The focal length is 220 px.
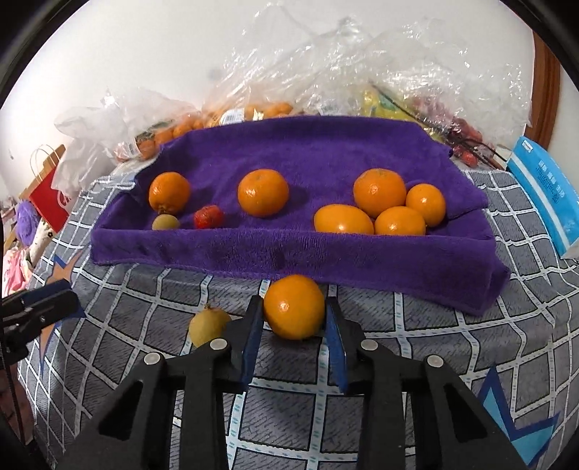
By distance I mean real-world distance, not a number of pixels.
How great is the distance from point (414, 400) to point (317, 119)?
0.938ft

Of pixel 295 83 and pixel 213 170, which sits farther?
pixel 295 83

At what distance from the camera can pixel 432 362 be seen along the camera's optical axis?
0.203ft

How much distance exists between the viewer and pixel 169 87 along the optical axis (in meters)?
0.34

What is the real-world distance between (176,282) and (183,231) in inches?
1.63

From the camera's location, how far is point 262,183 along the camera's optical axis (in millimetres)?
165

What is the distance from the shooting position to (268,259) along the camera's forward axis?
130 mm

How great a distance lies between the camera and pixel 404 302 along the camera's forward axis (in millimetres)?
123

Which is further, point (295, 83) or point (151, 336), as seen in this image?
point (295, 83)

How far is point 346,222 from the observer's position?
5.17 inches

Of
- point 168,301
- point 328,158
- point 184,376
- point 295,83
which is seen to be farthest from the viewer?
point 295,83

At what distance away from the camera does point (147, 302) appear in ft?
0.47

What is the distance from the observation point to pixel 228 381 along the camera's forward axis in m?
0.06

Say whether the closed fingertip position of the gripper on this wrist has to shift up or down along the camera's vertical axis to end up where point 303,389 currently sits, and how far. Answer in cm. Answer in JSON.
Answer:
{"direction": "down", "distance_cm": 3.8}

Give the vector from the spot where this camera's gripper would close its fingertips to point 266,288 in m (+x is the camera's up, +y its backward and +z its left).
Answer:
(0.010, -0.007, 0.018)

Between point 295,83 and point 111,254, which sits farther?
point 295,83

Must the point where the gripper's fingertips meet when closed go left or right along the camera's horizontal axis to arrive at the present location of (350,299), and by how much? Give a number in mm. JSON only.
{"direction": "right", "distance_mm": 33}

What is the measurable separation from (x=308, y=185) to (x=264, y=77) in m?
0.24

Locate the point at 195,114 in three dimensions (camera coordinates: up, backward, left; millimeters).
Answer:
(267, -364, 200)

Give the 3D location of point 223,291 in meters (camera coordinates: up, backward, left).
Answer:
(-0.030, -0.141, 0.046)

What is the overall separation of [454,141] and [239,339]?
0.33 m

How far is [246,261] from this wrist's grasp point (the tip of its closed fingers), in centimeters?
4.1

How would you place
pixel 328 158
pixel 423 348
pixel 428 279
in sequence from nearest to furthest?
pixel 423 348 < pixel 428 279 < pixel 328 158

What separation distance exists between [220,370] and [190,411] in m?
0.02

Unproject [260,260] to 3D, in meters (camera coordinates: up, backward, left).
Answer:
(-0.009, -0.132, 0.020)

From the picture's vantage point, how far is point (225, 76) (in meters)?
0.28

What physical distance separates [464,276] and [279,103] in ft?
1.13
